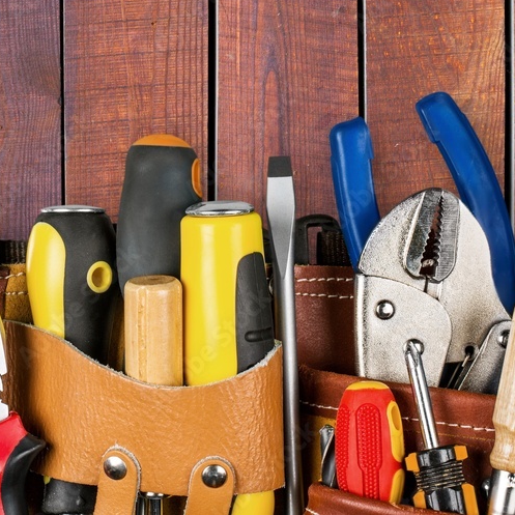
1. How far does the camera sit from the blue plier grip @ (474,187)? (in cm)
83.5 cm
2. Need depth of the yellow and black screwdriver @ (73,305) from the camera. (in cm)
83.0 cm
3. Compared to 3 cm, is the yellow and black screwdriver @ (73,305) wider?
Yes
